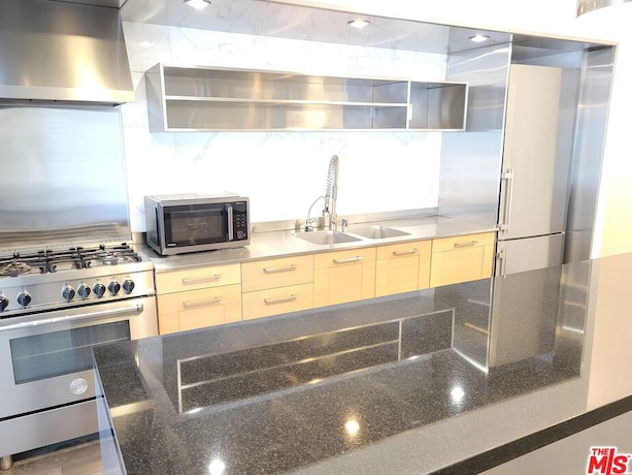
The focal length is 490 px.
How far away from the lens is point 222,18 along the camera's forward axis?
2.74 m

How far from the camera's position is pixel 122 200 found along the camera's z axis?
2.92 m

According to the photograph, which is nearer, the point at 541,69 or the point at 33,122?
the point at 33,122

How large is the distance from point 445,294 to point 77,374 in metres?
1.81

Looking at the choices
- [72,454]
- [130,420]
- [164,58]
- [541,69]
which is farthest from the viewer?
[541,69]

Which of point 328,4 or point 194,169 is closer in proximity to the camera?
point 328,4

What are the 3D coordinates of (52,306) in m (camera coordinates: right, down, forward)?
(-1.21, 0.32, 2.26)

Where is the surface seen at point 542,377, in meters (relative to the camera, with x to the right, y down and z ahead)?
(0.55, 0.34, 1.20)

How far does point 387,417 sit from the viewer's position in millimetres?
1015

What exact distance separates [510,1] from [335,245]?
6.68ft

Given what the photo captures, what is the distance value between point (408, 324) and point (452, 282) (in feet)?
6.58

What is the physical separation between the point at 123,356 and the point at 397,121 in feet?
9.09

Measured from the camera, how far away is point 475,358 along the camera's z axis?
1293 millimetres

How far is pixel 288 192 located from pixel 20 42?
174cm

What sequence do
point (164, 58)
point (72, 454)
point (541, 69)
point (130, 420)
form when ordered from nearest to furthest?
point (130, 420) → point (72, 454) → point (164, 58) → point (541, 69)

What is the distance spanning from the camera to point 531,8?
3407mm

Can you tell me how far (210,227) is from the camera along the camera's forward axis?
2754mm

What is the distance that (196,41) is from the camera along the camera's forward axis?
9.75 ft

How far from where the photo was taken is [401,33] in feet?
10.4

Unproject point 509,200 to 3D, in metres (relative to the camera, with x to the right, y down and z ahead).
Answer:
(1.39, -0.26, 3.55)

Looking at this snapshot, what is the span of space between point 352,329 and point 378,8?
6.53ft

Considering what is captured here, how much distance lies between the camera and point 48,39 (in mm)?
2438

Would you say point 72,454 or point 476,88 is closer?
point 72,454
